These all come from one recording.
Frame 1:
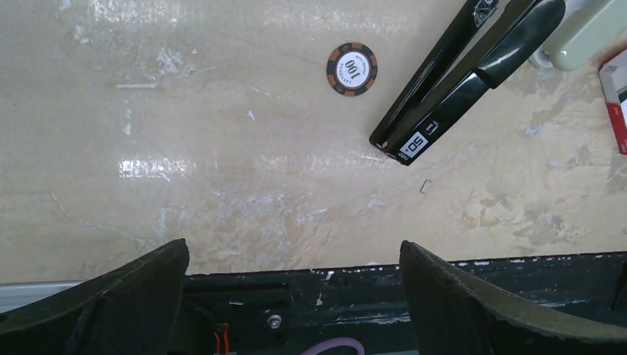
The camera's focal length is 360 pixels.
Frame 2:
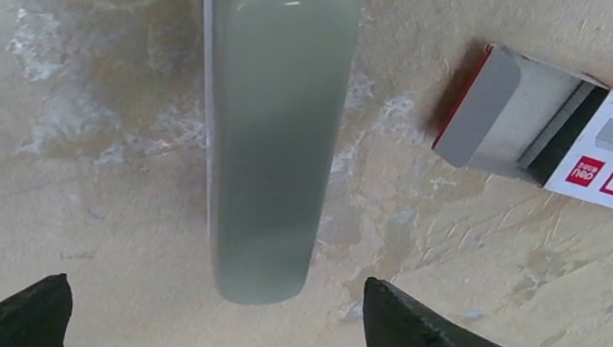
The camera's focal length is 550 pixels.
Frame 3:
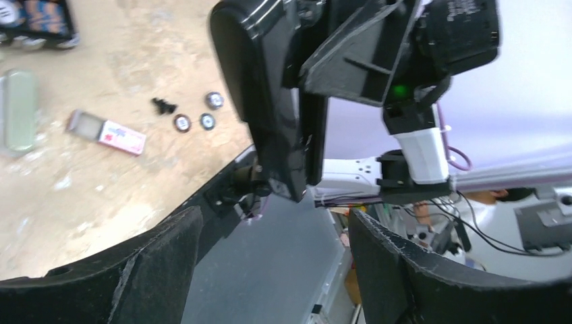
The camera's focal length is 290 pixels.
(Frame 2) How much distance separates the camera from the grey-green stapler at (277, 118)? Roughly 11.8 centimeters
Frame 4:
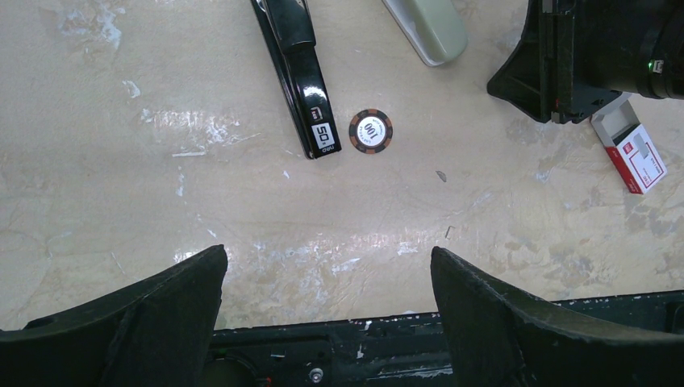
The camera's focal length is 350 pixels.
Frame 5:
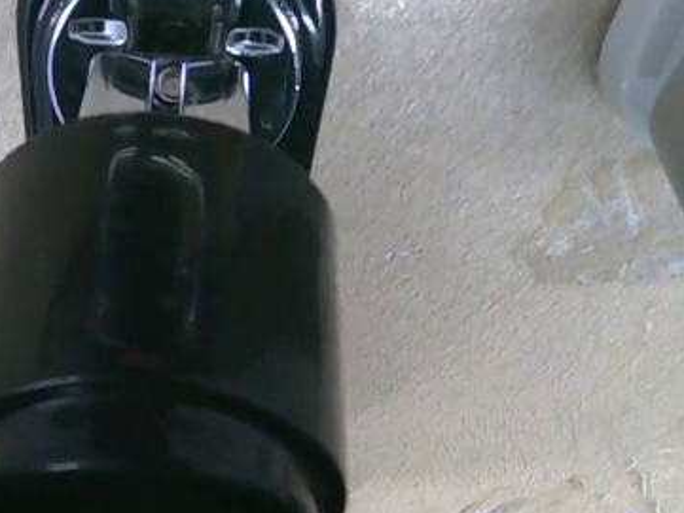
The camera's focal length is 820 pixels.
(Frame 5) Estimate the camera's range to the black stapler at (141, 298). Roughly 5.7 centimeters
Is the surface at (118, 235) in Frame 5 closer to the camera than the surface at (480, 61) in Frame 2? Yep
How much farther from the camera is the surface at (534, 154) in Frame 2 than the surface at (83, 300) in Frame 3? 13.4 centimeters
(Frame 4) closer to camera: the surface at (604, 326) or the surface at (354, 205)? The surface at (604, 326)
